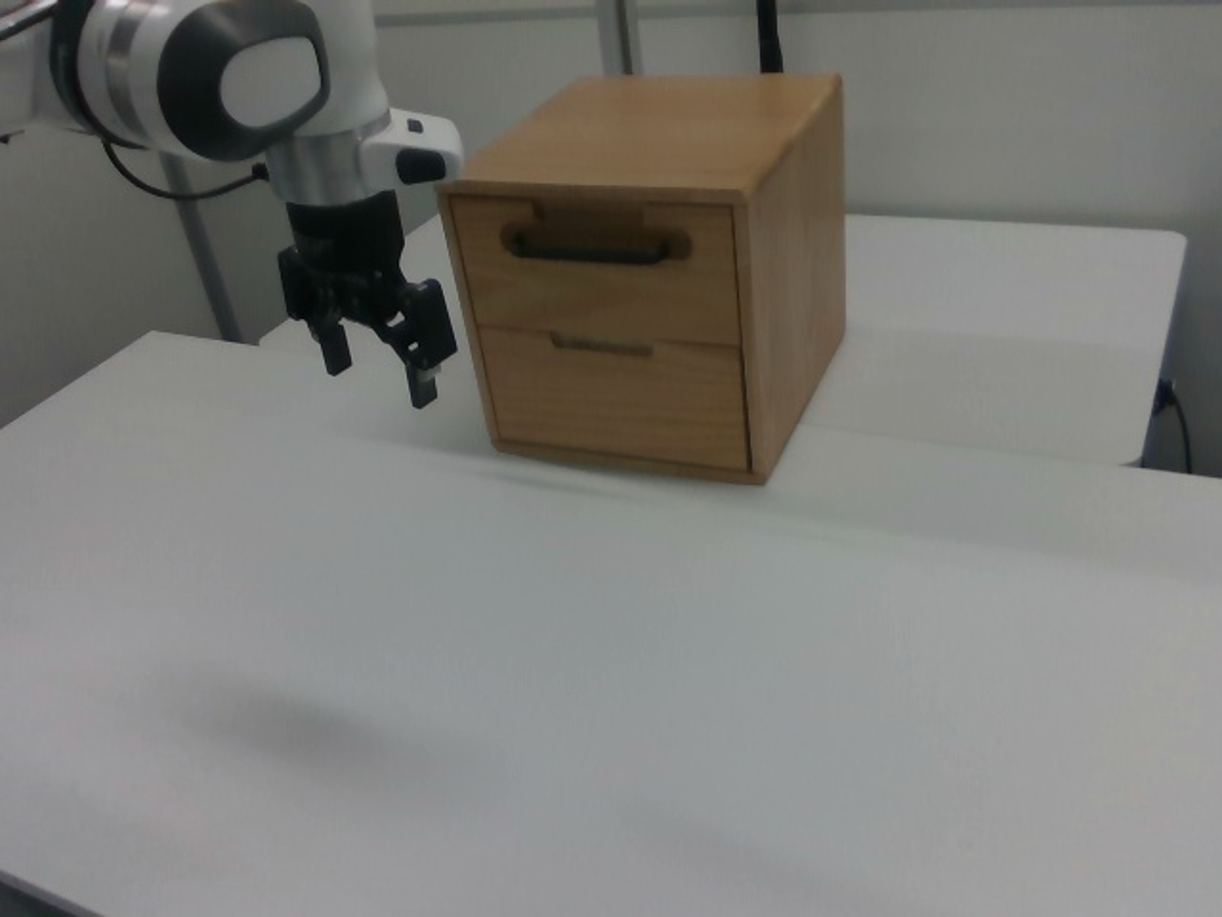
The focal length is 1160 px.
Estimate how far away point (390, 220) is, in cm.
80.2
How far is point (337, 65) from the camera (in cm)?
71.6
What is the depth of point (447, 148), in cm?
76.8
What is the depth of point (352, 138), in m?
0.744
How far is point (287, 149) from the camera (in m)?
0.743
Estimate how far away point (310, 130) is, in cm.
73.2
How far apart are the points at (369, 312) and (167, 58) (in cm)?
24.0
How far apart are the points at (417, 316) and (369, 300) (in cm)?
4.7
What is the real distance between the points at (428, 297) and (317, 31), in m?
0.191
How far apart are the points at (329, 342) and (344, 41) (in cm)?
25.7
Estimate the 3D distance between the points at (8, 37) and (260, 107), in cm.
15.0
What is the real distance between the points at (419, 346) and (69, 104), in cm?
26.4
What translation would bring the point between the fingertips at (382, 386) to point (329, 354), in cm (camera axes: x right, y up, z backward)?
-4.2, 2.6, -0.4
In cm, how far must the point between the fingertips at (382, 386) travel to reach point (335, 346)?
5.0
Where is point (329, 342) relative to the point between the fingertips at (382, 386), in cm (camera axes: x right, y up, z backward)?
-4.2, 3.4, 0.0
